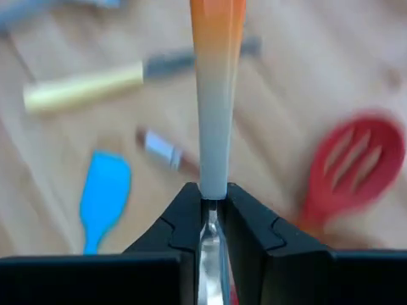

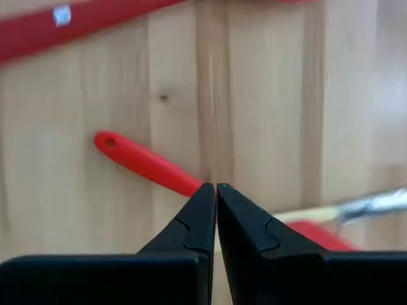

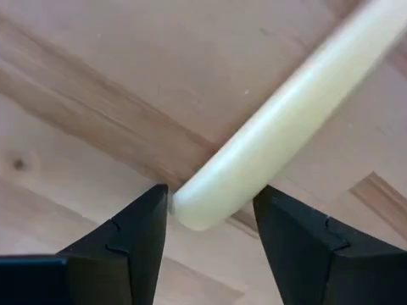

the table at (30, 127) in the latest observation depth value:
0.09 metres.
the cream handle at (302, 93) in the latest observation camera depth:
0.09 metres.
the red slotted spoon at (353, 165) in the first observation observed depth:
0.22 metres.
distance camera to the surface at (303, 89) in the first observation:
0.24 metres.
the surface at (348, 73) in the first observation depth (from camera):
0.23 metres.
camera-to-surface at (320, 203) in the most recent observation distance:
0.11 metres.
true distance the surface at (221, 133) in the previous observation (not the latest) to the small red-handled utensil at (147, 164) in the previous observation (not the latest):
0.06 metres.
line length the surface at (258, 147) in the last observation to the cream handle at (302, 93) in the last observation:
0.02 metres.
